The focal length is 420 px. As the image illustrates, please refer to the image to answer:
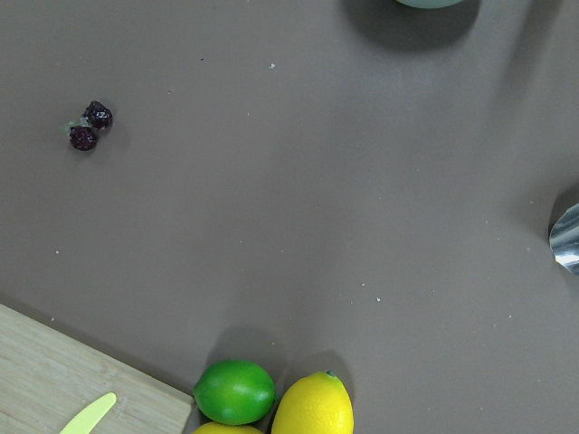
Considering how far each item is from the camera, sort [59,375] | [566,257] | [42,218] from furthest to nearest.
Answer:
[42,218], [59,375], [566,257]

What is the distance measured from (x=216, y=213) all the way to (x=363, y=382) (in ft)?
0.694

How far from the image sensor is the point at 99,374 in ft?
1.301

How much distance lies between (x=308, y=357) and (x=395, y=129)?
231mm

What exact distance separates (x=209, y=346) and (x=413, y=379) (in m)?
0.195

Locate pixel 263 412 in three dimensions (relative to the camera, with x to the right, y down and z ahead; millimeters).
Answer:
(-23, 170, 361)

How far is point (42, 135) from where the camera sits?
431mm

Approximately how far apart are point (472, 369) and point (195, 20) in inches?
16.92

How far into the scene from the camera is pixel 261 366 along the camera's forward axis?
39.8cm

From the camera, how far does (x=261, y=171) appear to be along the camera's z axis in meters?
0.408

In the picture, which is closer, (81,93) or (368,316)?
(368,316)

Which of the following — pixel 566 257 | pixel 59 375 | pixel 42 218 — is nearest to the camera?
pixel 566 257

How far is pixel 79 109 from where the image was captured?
428 mm

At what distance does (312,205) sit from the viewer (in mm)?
402

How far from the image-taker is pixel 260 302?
40.2 centimetres

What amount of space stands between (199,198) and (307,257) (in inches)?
4.75

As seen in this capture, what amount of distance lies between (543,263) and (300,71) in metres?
0.289

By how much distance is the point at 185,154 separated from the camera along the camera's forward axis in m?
0.416

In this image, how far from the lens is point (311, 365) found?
39.4cm

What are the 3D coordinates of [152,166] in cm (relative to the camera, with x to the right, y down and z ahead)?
(-13.8, -4.9, 41.9)

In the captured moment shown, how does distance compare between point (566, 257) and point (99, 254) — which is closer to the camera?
point (566, 257)

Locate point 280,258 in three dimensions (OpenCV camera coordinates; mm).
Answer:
(-9, 41, 402)
